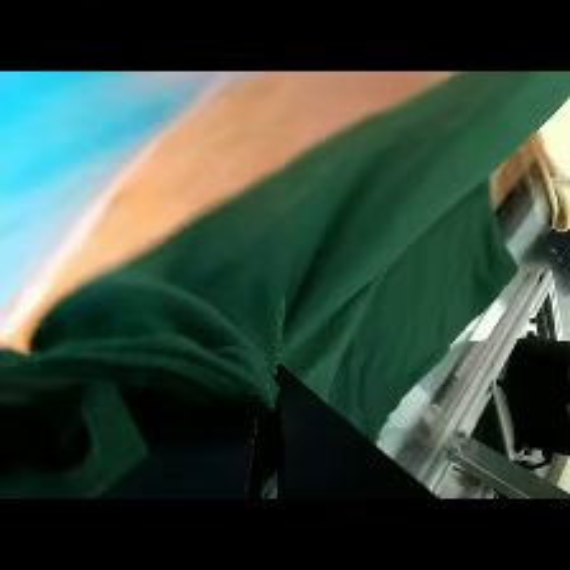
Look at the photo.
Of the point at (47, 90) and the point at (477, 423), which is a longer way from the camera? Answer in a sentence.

It's the point at (477, 423).

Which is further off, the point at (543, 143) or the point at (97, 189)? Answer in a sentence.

The farther one is the point at (543, 143).

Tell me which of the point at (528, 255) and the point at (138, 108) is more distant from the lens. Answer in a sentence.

The more distant is the point at (528, 255).

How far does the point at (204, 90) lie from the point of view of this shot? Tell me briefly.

Looks like 41.1 centimetres.

